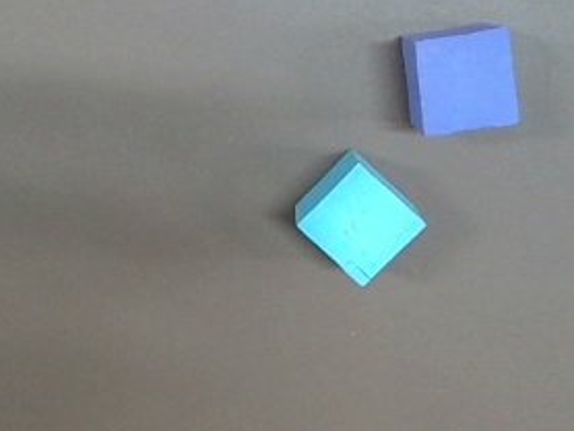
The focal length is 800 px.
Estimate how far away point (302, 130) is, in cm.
56.6
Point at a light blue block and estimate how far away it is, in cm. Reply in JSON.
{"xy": [356, 213], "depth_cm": 51.7}
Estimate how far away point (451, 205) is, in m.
0.568
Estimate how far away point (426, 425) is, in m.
0.597
